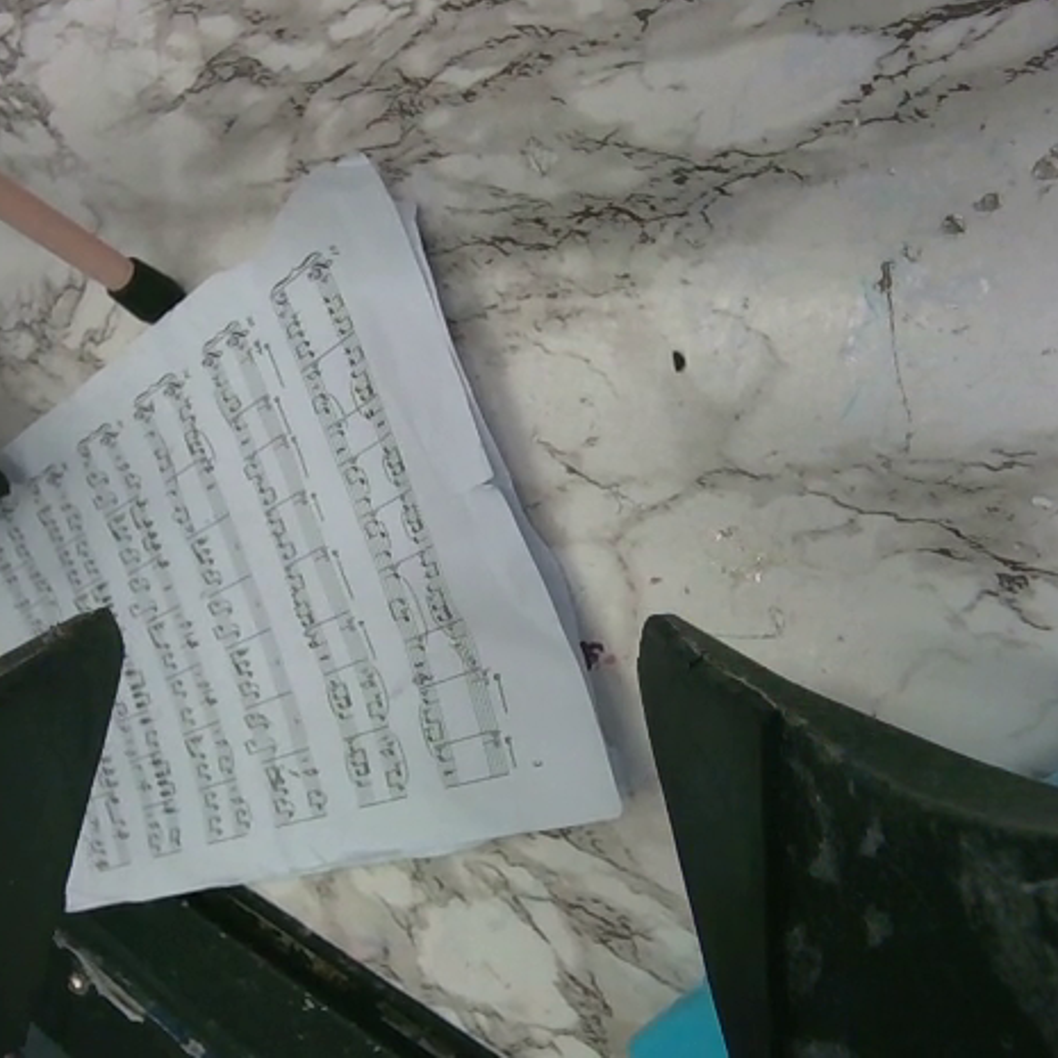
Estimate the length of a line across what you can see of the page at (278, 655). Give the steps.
Real size ~ 21.0 cm
Edge pixels: (159, 326), (353, 861)
Size in the image = sqrt((353 - 159)**2 + (861 - 326)**2) = 569 px
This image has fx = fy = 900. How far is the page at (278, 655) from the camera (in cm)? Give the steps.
Depth = focal length * real size / size in the image = 900 * 21.0 / 569 = 33.2 cm
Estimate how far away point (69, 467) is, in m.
0.39
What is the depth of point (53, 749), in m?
0.12
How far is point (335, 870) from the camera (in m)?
0.32
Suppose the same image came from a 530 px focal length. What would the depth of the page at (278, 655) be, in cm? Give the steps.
Depth = focal length * real size / size in the image = 530 * 21.0 / 569 = 19.6 cm
